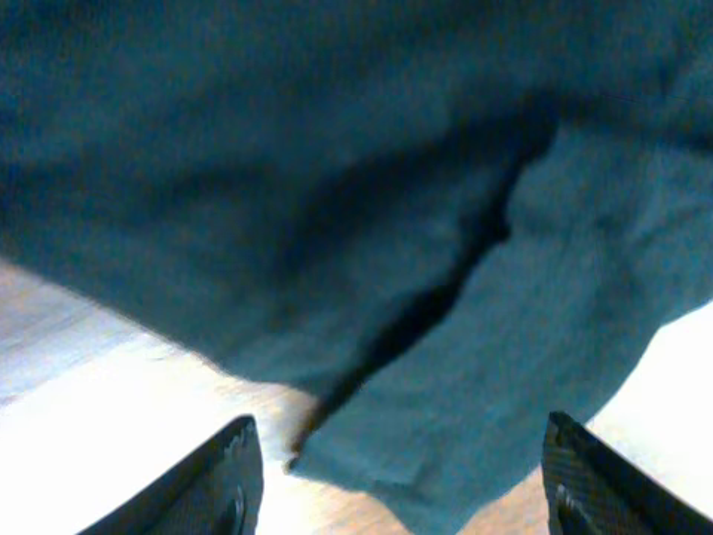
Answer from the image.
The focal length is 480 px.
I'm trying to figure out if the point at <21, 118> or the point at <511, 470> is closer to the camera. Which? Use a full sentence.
Between the point at <21, 118> and the point at <511, 470>, the one more in the foreground is the point at <21, 118>.
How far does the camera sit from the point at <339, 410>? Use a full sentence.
The point at <339, 410> has a depth from the camera of 13.5 cm.
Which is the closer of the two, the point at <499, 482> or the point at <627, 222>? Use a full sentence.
Out of the point at <499, 482> and the point at <627, 222>, closest to the camera is the point at <627, 222>.
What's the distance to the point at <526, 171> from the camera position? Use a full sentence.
The point at <526, 171> lies at roughly 11.4 cm from the camera.
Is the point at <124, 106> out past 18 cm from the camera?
no
